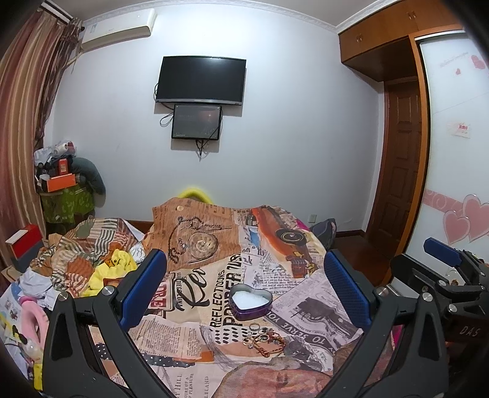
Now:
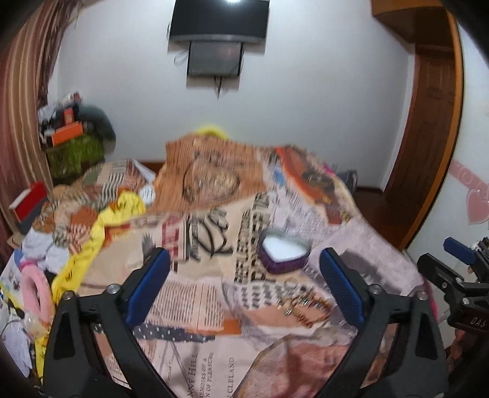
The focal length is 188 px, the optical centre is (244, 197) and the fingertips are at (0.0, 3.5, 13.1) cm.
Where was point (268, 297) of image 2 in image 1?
[235, 336]
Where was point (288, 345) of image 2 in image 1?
[248, 368]
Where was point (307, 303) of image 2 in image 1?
[266, 340]
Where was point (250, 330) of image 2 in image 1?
[220, 358]
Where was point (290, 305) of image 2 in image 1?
[253, 341]
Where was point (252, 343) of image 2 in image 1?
[222, 367]
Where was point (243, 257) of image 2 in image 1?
[217, 307]
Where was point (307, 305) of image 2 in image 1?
[266, 341]
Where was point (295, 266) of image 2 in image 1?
[259, 314]
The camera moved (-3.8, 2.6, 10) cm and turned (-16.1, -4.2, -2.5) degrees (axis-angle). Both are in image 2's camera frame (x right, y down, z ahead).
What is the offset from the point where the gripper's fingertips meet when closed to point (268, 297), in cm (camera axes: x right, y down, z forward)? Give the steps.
In image 1: (235, 336)
Lens distortion: too large to triangulate
Depth by eye ≈ 24.5 cm
Right of the camera ≈ 3.4 cm
Down from the camera ≈ 14.6 cm
From the fingertips = (right, down, depth) − fingertips = (3.4, 14.6, 24.5) − (0.0, 3.5, 13.1) = (3.4, 11.1, 11.4) cm
Between the fingers? no
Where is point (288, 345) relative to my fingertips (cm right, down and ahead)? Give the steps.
In image 1: (248, 368)
Lens distortion: too large to triangulate
Depth by eye ≈ 16.4 cm
Right of the camera ≈ 5.0 cm
Down from the camera ≈ 17.2 cm
From the fingertips = (right, down, depth) − fingertips = (5.0, 17.2, 16.4) − (0.0, 3.5, 13.1) = (5.0, 13.7, 3.3) cm
Between the fingers? no
